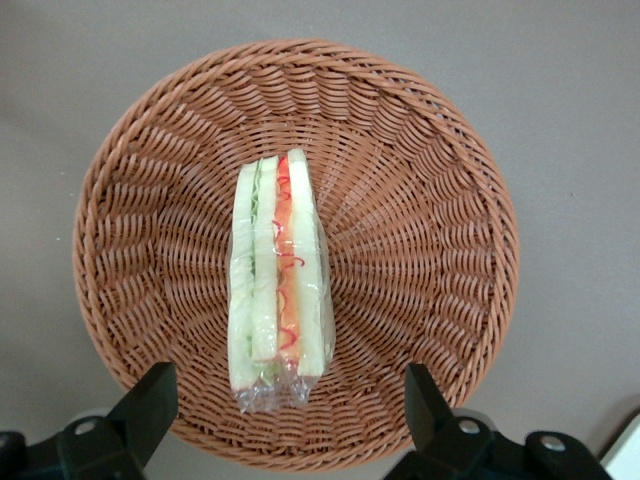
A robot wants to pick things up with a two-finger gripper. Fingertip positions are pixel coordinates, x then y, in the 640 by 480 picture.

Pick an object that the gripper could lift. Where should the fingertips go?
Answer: [[202, 299], [354, 284]]

